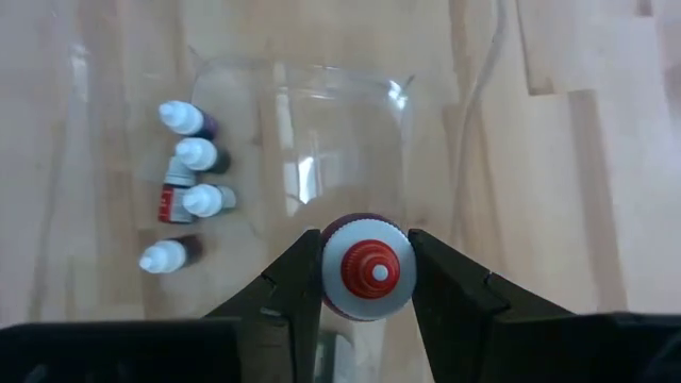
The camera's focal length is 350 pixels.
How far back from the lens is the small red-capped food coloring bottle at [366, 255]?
approx. 91 millimeters
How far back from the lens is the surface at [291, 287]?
approx. 69 millimeters
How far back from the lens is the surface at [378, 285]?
approx. 91 millimeters
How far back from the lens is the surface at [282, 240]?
approx. 224 millimeters
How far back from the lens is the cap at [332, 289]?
approx. 92 millimeters
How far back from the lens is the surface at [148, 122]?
approx. 229 millimeters
